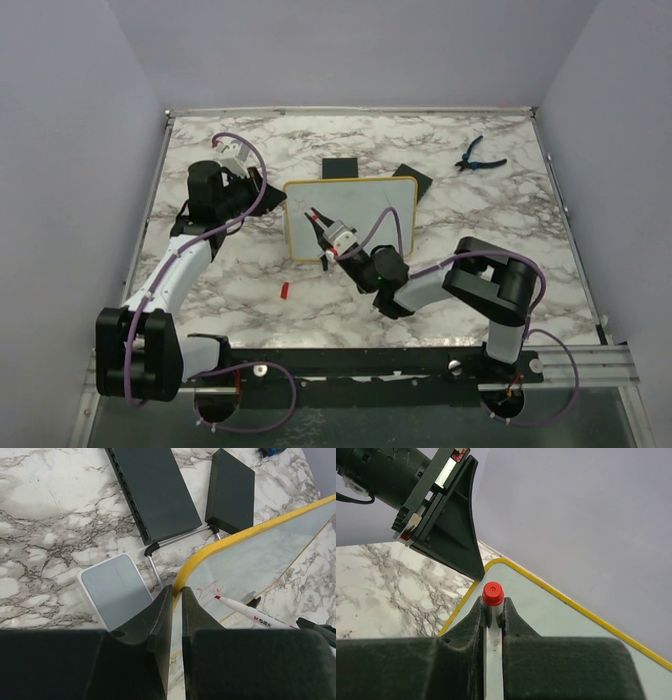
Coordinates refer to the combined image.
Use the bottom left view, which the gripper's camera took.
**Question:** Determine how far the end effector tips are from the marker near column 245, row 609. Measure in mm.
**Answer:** 76

